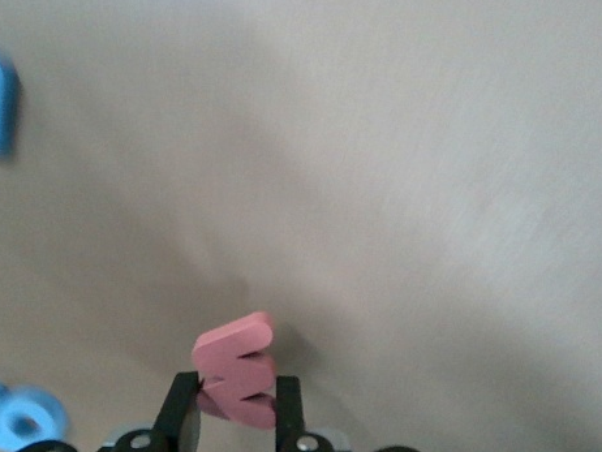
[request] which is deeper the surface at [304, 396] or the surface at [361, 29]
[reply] Between the surface at [361, 29] and the surface at [304, 396], the one that lies farther from the camera is the surface at [304, 396].
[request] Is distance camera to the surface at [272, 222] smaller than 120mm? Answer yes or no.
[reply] no
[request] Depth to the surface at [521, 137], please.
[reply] From the viewpoint of this photo, the surface at [521, 137] is 164mm away.
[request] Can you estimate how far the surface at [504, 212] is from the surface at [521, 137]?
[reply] The real-world distance between the surface at [521, 137] and the surface at [504, 212] is approximately 24mm.
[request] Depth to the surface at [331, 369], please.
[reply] From the viewpoint of this photo, the surface at [331, 369] is 180mm away.
